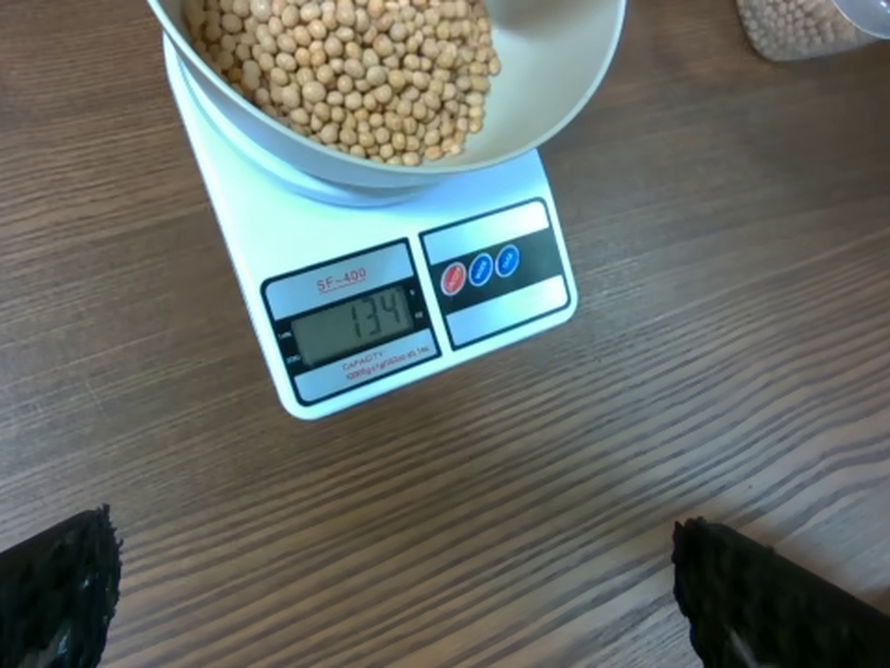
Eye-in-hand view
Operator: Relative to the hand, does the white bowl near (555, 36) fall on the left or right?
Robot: Pretty sure it's right.
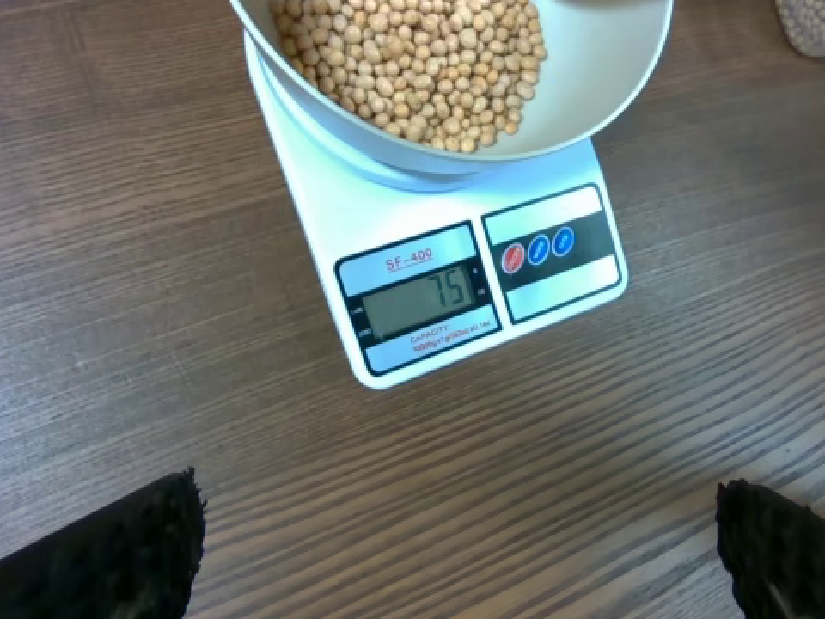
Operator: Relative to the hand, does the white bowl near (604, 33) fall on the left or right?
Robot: Pretty sure it's right.
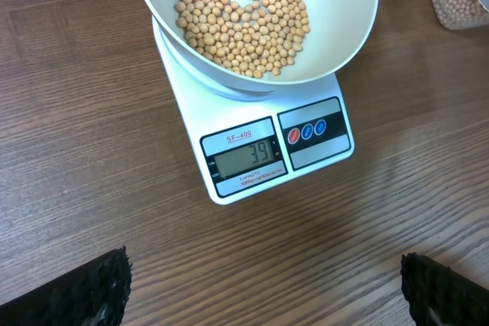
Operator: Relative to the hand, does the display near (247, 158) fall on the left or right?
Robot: Pretty sure it's left.
